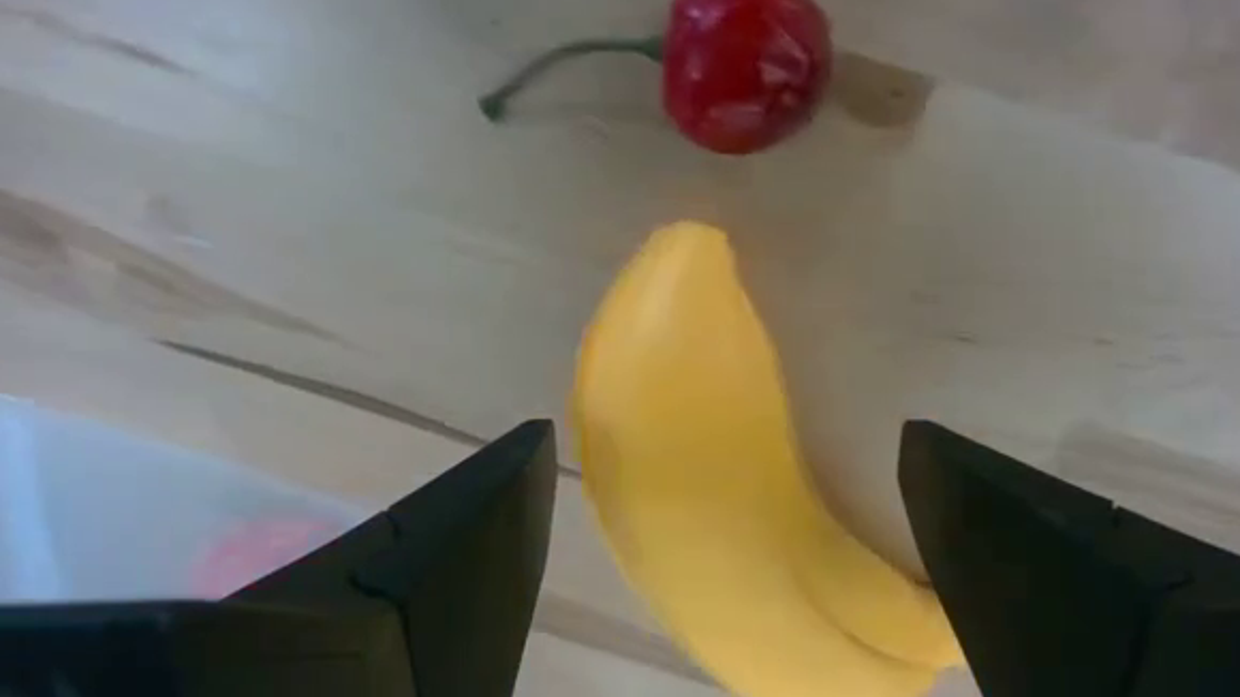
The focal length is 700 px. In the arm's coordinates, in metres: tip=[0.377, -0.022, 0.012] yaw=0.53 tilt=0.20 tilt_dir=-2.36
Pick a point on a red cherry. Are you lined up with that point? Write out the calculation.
Red cherry: at (745, 56)
Where the gripper would land: (760, 415)
Error right in the image ~ -0.003 m
Error up in the image ~ 0.058 m
Image right, in the arm's axes = (cos(yaw), sin(yaw)) = (cos(0.53), sin(0.53)) = (0.863, 0.506)
Image up, in the arm's axes = (-sin(yaw), cos(yaw)) = (-0.506, 0.863)
Move = error right * image right + error up * image up = -0.003 * (0.863, 0.506) + 0.058 * (-0.506, 0.863) = (-0.032, 0.049) m
Target = tip + move = (0.377, -0.022) + (-0.032, 0.049) = (0.345, 0.027) m
Length of the move = sqrt((-0.032)**2 + 0.049**2) = 0.059 m
Lined up (within 0.02 m)? 0.059 >= 0.02, so no
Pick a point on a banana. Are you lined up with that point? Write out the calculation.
Banana: at (717, 484)
Where the gripper would land: (760, 415)
Error right in the image ~ -0.007 m
Error up in the image ~ -0.012 m
Image right, in the arm's axes = (cos(yaw), sin(yaw)) = (cos(0.53), sin(0.53)) = (0.863, 0.506)
Image up, in the arm's axes = (-sin(yaw), cos(yaw)) = (-0.506, 0.863)
Move = error right * image right + error up * image up = -0.007 * (0.863, 0.506) + (-0.012) * (-0.506, 0.863) = (0.000, -0.014) m
Target = tip + move = (0.377, -0.022) + (0.000, -0.014) = (0.377, -0.036) m
Length of the move = sqrt(0.000**2 + (-0.014)**2) = 0.014 m
Lined up (within 0.02 m)? 0.014 < 0.02, so yes
